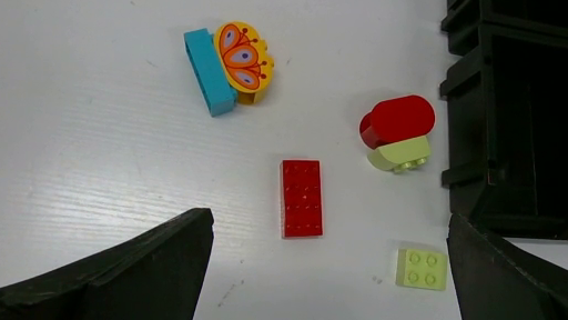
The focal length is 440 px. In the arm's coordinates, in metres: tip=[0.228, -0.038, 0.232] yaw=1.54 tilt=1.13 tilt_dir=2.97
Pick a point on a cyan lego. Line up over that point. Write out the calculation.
Cyan lego: at (220, 96)
Going straight down, the gripper lands at: (260, 250)
Gap right in the picture ≈ -0.041 m
Gap up in the picture ≈ 0.119 m
Picture right, in the arm's axes = (cos(yaw), sin(yaw)) = (cos(1.54), sin(1.54)) = (0.031, 1.000)
Picture up, in the arm's axes = (-sin(yaw), cos(yaw)) = (-1.000, 0.031)
Move = gap right * picture right + gap up * picture up = -0.041 * (0.031, 1.000) + 0.119 * (-1.000, 0.031) = (-0.120, -0.037) m
Target = tip + move = (0.228, -0.038) + (-0.120, -0.037) = (0.108, -0.075) m
Length of the move = sqrt((-0.120)^2 + (-0.037)^2) = 0.126 m
Already lined up (within 0.02 m)? 0.126 >= 0.02, so no
